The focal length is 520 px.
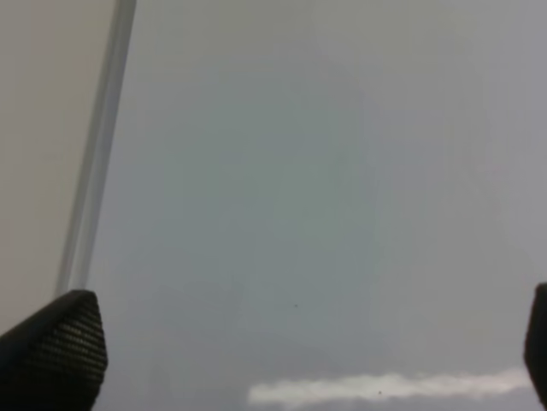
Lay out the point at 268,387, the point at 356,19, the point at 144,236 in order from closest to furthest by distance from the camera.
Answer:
the point at 268,387 < the point at 144,236 < the point at 356,19

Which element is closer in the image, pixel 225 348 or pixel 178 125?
pixel 225 348

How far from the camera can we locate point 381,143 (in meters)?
0.427

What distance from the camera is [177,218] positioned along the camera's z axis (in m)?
0.410

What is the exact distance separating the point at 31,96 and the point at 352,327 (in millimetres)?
348

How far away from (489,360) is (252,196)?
0.203m

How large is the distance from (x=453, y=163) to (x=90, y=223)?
0.289m

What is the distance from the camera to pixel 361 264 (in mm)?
379

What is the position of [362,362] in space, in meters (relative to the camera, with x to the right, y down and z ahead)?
(0.058, 0.104, 0.339)

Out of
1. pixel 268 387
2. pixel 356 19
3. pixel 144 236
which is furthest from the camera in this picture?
pixel 356 19

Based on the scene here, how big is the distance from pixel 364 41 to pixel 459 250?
214mm

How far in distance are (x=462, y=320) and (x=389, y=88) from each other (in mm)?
205

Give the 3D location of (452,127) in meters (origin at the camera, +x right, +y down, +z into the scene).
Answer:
(0.147, -0.062, 0.429)

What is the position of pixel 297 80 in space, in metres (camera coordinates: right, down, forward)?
(0.023, -0.109, 0.465)

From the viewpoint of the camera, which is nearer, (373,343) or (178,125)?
(373,343)

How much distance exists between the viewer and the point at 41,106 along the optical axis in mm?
471

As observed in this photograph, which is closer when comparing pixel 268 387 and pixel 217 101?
pixel 268 387

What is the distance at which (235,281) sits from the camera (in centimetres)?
37.6

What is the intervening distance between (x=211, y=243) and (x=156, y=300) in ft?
0.193

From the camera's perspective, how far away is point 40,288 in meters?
0.374

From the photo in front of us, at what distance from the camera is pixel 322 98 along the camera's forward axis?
45.3cm

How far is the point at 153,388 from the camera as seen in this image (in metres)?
0.330

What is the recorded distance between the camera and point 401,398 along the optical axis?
32.5 centimetres
